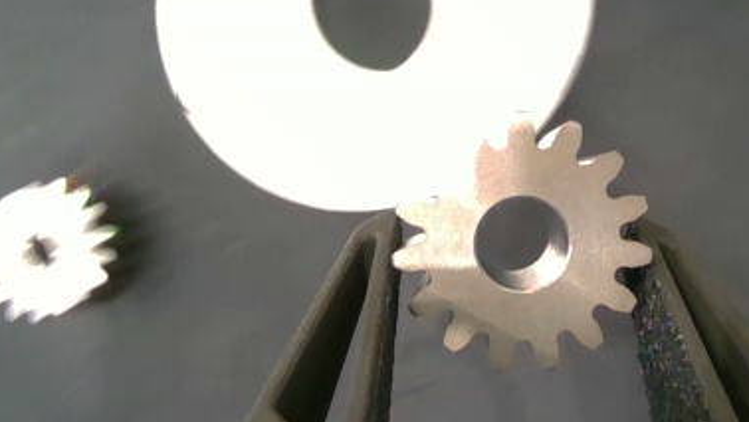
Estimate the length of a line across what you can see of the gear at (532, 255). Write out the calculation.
Actual span ≈ 3.4 cm
Opposite edges: (474, 178), (598, 343)
Apparent span = sqrt((598 - 474)^2 + (343 - 178)^2) = 206 px
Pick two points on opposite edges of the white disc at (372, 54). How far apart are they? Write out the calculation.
Actual span ≈ 14.3 cm
Opposite edges: (163, 54), (581, 54)
Apparent span = 581 - 163 = 418 px
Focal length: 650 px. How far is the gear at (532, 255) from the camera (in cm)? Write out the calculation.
Distance = focal length * actual span / apparent span = 650 * 3.4 / 206 = 10.7 cm
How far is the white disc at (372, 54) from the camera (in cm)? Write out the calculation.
Distance = focal length * actual span / apparent span = 650 * 14.3 / 418 = 22.2 cm
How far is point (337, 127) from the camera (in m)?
0.218
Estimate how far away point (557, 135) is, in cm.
10.3
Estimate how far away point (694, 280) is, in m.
0.100
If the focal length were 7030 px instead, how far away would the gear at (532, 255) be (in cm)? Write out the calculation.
Distance = focal length * actual span / apparent span = 7030 * 3.4 / 206 = 116.0 cm
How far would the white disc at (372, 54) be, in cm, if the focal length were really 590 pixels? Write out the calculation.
Distance = focal length * actual span / apparent span = 590 * 14.3 / 418 = 20.2 cm
